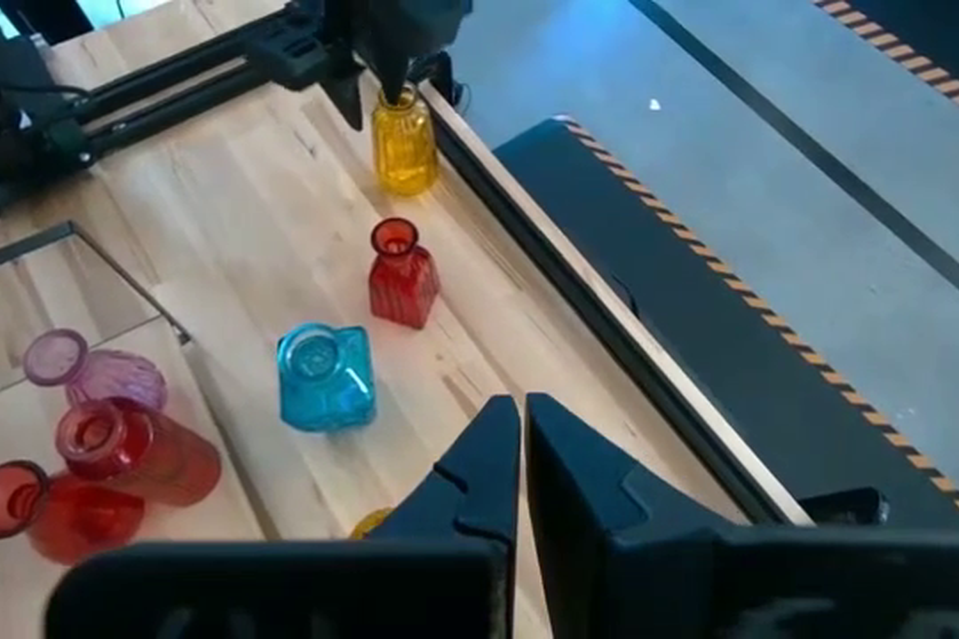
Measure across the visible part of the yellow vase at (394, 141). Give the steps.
Actual size ≈ 5.9 cm
Endpoints: (373, 144), (434, 137)
Size in the image = √((434 − 373)² + (144 − 137)²) = 61 px
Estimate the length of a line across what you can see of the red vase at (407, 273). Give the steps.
Actual size ≈ 5.9 cm
Endpoints: (370, 273), (437, 273)
Size in the image = 437 − 370 = 67 px
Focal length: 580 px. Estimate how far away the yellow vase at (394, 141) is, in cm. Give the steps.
Distance from the camera = focal length × actual size / size in the image = 580 × 5.9 / 61 = 56.1 cm
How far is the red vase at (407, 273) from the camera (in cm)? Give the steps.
Distance from the camera = focal length × actual size / size in the image = 580 × 5.9 / 67 = 51.1 cm
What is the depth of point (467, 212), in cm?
58.7
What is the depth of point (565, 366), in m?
0.52
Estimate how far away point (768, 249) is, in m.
1.58
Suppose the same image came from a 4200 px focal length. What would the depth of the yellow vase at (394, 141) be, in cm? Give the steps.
Distance from the camera = focal length × actual size / size in the image = 4200 × 5.9 / 61 = 406.2 cm
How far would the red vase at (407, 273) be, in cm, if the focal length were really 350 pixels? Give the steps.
Distance from the camera = focal length × actual size / size in the image = 350 × 5.9 / 67 = 30.8 cm
